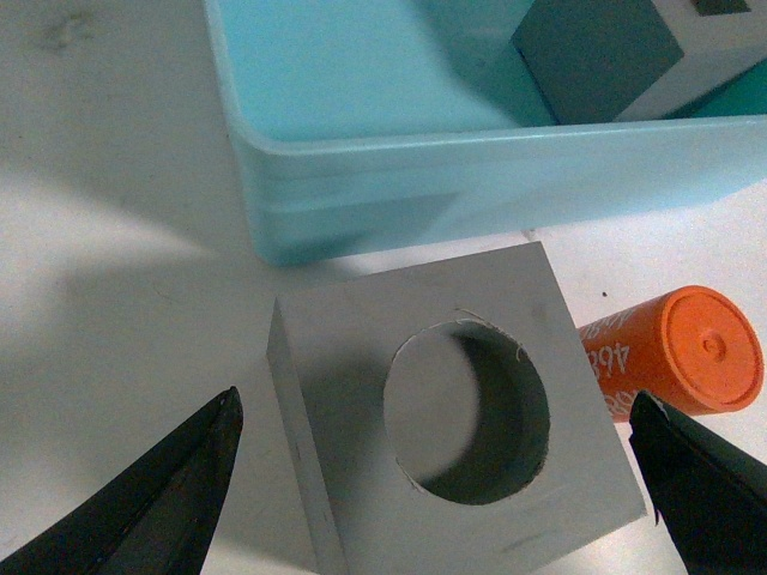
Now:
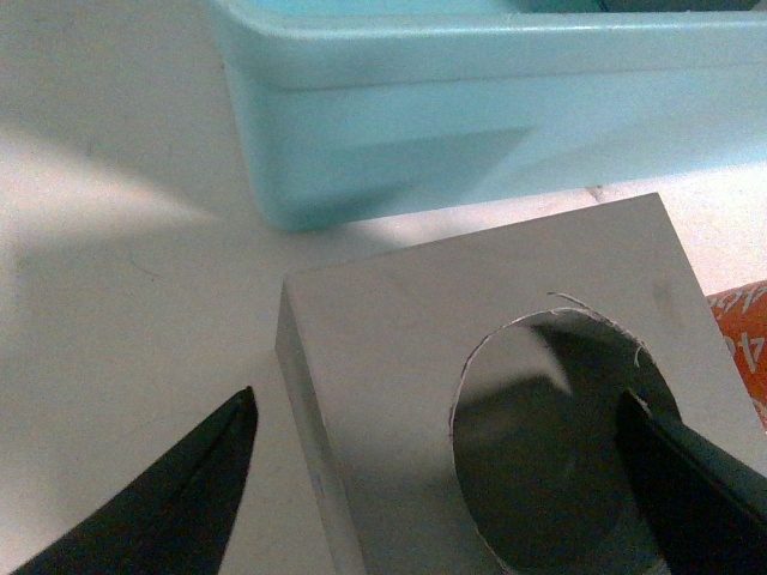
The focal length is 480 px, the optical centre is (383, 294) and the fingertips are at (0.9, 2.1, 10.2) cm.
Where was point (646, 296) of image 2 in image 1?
[527, 312]
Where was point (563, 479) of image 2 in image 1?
[464, 439]
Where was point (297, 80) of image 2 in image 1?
[287, 174]
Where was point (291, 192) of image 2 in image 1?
[282, 238]
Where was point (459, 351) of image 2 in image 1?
[391, 347]
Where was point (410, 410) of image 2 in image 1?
[356, 387]
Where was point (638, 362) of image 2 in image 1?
[518, 358]
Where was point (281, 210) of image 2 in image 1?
[273, 251]
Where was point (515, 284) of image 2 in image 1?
[433, 303]
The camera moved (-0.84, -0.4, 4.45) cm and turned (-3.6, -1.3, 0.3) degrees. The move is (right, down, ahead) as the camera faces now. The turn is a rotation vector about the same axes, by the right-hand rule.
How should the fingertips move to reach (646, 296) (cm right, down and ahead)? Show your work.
Match in image 1: (527, 312)
Lens distortion: small
Without the rotation = (527, 312) rotated by (3.6, 1.3, -0.3) degrees = (539, 281)
Disparity in x = 539 - 646 = -107 px
Pixels from centre = 539 - 383 = 156 px
Depth = (focal length * move right - pixels from centre * move ahead) / disparity = (480 * (-0.84) - 156 * 4.45) / (-107) = (-403.2 - 694.2) / (-107) = -1097.4 / (-107) = 10.3 cm
Right of the camera = (x - centre x) * depth / focal length = (646 - 383) * 10.3 / 480 = 5.6 cm
Down from the camera = (y - centre y) * depth / focal length = (296 - 294) * 10.3 / 480 = 0.0 cm
Offset = (right, down, depth) - fingertips = (5.6, 0.0, 10.3) - (0.9, 2.1, 10.2) = (4.7, -2.1, 0.1) cm
If I closed now, would that point be between the fingertips? no
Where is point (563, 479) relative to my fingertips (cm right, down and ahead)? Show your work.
Match in image 1: (464, 439)
Lens distortion: small
Without the rotation = (464, 439) rotated by (3.6, 1.3, -0.3) degrees = (474, 407)
Disparity in x = 474 - 563 = -89 px
Pixels from centre = 474 - 383 = 91 px
Depth = (focal length * move right - pixels from centre * move ahead) / disparity = (480 * (-0.84) - 91 * 4.45) / (-89) = (-403.2 - 404.95) / (-89) = -808.15 / (-89) = 9.1 cm
Right of the camera = (x - centre x) * depth / focal length = (563 - 383) * 9.1 / 480 = 3.4 cm
Down from the camera = (y - centre y) * depth / focal length = (479 - 294) * 9.1 / 480 = 3.5 cm
Offset = (right, down, depth) - fingertips = (3.4, 3.5, 9.1) - (0.9, 2.1, 10.2) = (2.5, 1.4, -1.1) cm
If I closed now, would that point be between the fingertips? maybe
